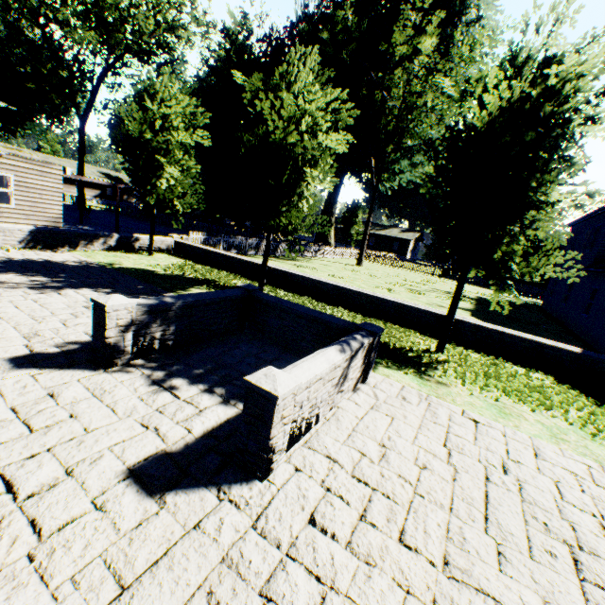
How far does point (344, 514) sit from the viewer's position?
9.86 feet

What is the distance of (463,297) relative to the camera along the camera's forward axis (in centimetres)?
2203

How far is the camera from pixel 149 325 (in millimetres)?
5148

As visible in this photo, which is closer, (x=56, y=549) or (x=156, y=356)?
(x=56, y=549)

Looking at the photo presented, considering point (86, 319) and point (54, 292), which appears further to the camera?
point (54, 292)

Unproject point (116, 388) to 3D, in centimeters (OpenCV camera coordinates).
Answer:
(-263, 121, 429)

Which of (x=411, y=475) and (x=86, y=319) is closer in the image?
(x=411, y=475)

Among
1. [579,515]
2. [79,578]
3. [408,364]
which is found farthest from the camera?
[408,364]

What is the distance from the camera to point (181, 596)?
2141mm

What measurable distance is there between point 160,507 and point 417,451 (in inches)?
126

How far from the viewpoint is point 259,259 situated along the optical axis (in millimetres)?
21438

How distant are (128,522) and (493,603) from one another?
122 inches

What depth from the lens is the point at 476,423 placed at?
516 cm

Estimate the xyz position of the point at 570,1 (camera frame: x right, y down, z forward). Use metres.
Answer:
(5.18, -5.82, 5.85)

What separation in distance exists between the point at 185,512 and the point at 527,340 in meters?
9.93

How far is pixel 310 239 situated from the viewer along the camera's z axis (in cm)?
7269

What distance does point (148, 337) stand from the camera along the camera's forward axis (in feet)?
17.0

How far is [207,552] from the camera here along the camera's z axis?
2443 millimetres

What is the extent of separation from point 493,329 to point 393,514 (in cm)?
807

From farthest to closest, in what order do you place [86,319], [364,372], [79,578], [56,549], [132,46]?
[132,46], [86,319], [364,372], [56,549], [79,578]

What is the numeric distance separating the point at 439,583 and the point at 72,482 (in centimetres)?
336

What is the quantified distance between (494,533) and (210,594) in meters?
2.82

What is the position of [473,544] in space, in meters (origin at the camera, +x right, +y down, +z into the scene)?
(1.66, 2.36, 2.95)
